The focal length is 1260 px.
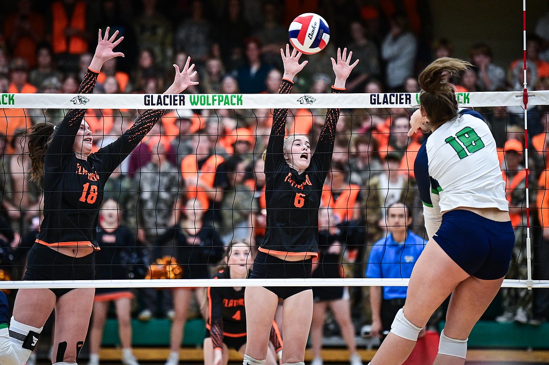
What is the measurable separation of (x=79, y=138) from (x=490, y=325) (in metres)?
7.15

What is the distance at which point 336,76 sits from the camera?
31.8ft

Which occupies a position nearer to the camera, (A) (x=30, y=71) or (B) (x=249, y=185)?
(B) (x=249, y=185)

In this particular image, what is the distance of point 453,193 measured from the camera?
704 cm

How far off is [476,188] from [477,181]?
5cm

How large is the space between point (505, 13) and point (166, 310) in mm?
9284

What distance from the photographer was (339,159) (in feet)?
52.7

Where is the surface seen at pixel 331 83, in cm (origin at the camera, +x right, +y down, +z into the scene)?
(91, -157, 1992)

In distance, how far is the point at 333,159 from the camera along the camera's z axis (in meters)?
16.1

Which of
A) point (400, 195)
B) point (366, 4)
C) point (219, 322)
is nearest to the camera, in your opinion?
point (219, 322)

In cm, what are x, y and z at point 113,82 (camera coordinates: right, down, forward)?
(-236, -147, 1852)

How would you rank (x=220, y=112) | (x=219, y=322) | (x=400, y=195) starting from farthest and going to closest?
(x=220, y=112) > (x=400, y=195) > (x=219, y=322)

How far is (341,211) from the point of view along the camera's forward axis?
1534 centimetres

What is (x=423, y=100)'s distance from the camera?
24.2 feet

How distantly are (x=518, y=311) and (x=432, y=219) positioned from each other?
24.9 ft

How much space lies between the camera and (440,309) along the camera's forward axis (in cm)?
1473

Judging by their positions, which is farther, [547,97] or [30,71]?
[30,71]

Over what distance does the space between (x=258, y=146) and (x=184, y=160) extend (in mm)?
1011

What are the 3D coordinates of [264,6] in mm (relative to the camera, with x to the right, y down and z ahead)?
(-163, -2989, 21391)

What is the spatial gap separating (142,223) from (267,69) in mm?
4444

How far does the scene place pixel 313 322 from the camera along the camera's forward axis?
14586 millimetres

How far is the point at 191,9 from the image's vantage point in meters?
21.6

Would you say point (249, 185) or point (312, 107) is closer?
point (312, 107)
